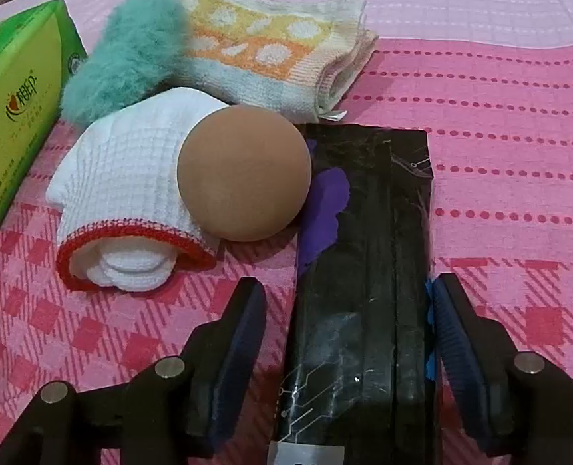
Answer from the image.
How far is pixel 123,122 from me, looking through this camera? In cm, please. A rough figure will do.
Around 16 cm.
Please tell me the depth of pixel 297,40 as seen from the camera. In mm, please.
156 mm.
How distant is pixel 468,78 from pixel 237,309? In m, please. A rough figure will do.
approx 0.15 m
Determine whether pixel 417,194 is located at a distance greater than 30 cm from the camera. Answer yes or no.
No
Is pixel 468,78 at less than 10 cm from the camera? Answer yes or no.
No
